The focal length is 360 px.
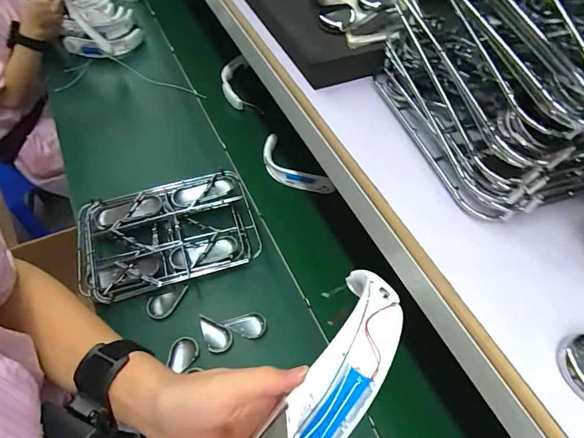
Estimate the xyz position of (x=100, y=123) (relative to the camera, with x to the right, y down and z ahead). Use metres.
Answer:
(-0.624, -0.312, 1.184)

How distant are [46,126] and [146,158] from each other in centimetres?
30.1

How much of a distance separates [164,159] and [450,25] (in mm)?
1069

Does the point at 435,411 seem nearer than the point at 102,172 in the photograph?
Yes

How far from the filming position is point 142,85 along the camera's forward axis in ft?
3.647

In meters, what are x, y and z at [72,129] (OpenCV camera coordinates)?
(-0.716, -0.292, 1.186)

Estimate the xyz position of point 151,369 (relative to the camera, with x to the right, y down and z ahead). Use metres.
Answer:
(-0.110, 0.118, 0.286)

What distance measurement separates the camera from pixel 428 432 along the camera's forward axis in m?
0.731

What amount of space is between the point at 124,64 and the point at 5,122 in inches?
14.80

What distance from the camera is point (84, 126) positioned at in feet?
3.883

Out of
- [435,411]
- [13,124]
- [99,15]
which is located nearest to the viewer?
[435,411]

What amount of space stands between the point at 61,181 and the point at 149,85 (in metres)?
0.432

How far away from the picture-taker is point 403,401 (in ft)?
2.501

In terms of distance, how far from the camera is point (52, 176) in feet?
3.825

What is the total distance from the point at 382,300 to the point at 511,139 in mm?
172

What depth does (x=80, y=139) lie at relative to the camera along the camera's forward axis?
1.198m

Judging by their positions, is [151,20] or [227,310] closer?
[227,310]

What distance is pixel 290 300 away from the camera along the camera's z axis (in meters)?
0.782

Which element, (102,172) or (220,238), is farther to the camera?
(102,172)

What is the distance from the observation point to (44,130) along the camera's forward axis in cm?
112.0

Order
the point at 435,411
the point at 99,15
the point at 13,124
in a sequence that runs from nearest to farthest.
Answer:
1. the point at 435,411
2. the point at 13,124
3. the point at 99,15

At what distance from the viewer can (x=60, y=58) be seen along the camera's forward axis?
119.3 cm

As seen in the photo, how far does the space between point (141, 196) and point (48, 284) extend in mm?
463
